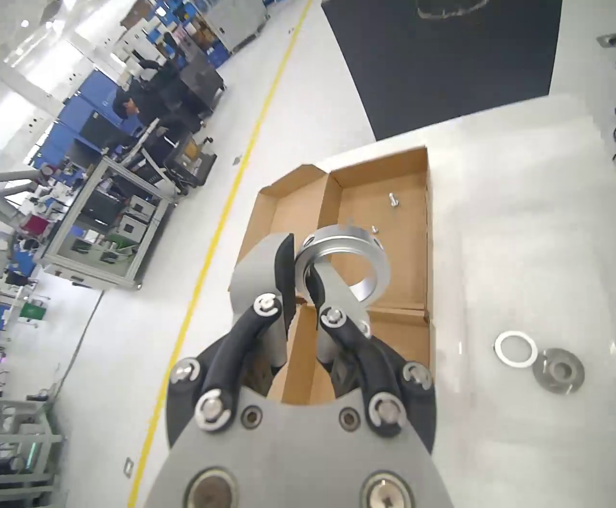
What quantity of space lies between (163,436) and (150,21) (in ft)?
17.59

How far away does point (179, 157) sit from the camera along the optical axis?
8.656ft

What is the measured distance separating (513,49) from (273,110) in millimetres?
2414

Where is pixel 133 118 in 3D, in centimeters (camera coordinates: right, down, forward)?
(-212.7, -176.4, 277.8)

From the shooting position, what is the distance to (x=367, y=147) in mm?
608

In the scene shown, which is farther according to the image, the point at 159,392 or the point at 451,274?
the point at 159,392

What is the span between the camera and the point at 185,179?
2774 millimetres

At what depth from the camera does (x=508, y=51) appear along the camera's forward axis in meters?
0.75

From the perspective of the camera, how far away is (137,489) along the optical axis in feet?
4.86

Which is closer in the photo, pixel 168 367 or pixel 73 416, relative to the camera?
pixel 168 367

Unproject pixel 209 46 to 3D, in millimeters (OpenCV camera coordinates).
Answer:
(-1913, -4409, 4555)

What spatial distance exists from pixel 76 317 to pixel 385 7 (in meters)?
5.09

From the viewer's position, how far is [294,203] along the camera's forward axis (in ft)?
2.02

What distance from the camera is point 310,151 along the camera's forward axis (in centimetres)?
194.1

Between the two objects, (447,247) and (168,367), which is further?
(168,367)

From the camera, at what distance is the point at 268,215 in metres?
0.68

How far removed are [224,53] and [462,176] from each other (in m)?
6.29
